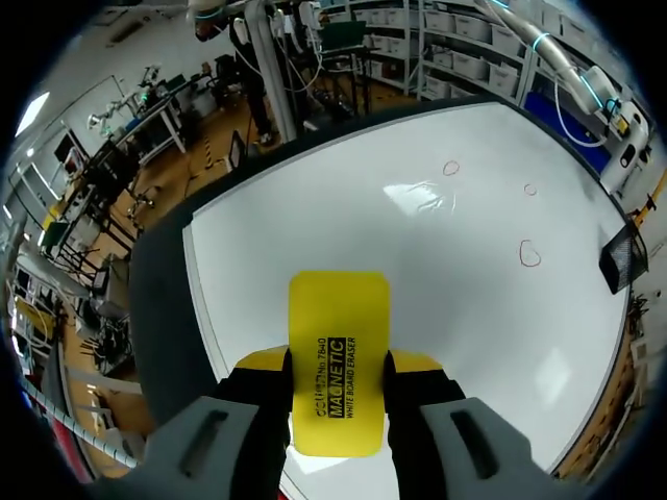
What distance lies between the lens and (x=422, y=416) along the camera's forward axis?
4.8 cm

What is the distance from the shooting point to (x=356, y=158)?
296 mm

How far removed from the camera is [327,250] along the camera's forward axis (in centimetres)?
22.5

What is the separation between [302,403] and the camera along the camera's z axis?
8.3 centimetres

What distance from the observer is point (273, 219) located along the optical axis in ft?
0.838

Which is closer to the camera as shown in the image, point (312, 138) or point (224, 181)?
point (224, 181)

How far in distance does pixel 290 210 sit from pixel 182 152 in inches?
118.26

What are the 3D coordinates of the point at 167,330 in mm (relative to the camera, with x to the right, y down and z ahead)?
(-211, 93, 197)

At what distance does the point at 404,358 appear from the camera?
8.5 cm

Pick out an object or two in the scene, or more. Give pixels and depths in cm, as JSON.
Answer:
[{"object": "eraser", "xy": [336, 355], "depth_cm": 8.8}]

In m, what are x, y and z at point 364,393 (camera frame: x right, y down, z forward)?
(0.011, 0.062, 0.084)

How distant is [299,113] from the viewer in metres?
1.181

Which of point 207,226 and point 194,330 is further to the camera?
point 207,226

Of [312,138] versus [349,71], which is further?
[349,71]

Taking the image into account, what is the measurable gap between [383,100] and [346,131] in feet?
7.797

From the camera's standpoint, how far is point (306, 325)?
91 mm

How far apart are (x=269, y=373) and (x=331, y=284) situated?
46 millimetres
